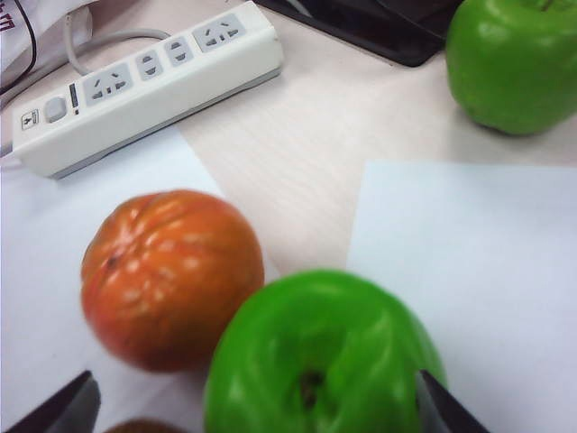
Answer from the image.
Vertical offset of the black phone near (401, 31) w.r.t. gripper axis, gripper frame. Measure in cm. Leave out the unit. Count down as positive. -4.0
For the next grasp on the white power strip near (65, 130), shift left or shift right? left
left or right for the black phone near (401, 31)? right
